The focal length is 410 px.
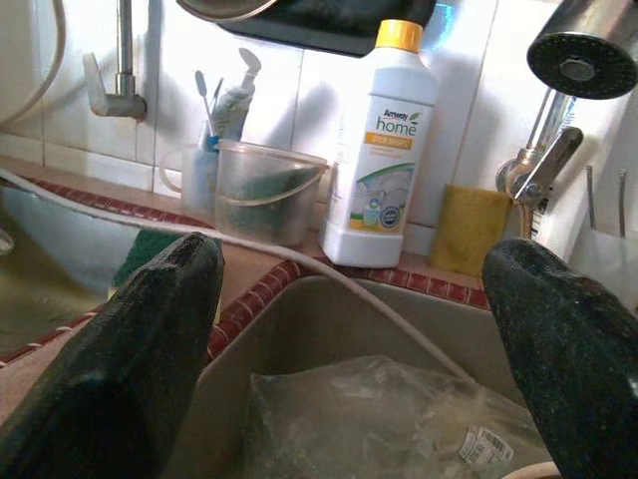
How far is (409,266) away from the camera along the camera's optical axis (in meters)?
0.419

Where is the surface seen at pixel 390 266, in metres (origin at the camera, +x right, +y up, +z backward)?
(0.073, -0.033, -0.405)

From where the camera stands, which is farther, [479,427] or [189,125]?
[189,125]

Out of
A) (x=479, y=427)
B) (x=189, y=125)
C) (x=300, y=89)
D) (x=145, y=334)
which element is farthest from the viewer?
(x=189, y=125)

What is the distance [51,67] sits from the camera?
1.674 feet

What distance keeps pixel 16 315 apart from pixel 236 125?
14.10 inches

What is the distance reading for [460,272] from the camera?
1.386 feet

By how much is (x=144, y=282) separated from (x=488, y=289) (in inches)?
3.19

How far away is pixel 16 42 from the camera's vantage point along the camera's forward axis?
553 mm

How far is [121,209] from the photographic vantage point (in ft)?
1.532

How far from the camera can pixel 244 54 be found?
0.390m

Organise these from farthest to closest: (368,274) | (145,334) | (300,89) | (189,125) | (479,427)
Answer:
1. (189,125)
2. (300,89)
3. (368,274)
4. (479,427)
5. (145,334)

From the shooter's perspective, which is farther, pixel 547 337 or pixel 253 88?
pixel 253 88

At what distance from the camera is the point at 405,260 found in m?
0.435

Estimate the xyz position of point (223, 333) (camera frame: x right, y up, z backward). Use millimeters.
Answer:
(-60, -64, -258)

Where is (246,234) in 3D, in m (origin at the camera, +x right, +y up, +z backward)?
(-0.069, 0.000, -0.390)

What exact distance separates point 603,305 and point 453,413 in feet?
1.056

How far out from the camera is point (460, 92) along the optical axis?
41.7cm

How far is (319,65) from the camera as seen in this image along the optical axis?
451mm

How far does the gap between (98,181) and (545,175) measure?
1.795 feet

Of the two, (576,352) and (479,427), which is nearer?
(576,352)

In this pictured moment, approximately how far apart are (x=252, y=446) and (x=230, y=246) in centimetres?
17.9

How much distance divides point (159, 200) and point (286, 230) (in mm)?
220
